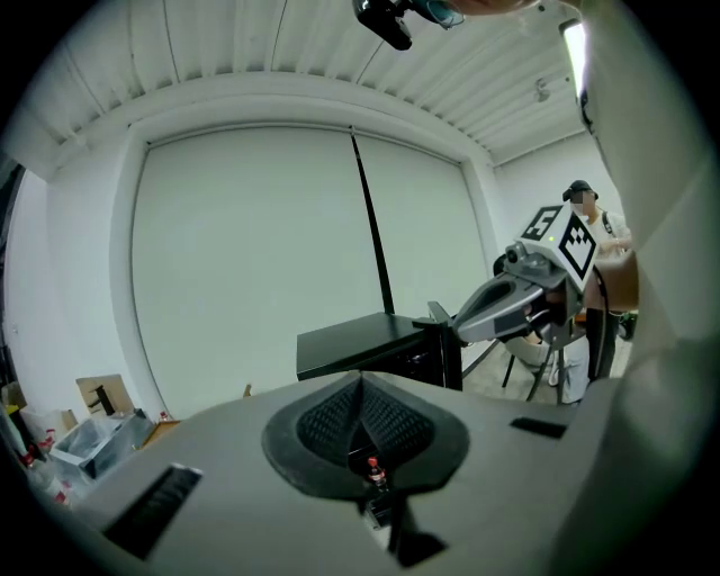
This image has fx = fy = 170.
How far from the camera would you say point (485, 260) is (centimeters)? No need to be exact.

~211 cm

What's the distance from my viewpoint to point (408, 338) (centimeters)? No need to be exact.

~42 cm

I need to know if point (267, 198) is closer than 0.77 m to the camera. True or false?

false

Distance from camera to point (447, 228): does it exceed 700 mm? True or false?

true

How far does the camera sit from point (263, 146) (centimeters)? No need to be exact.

~97 cm

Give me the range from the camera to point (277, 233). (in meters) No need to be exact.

~1.02 m

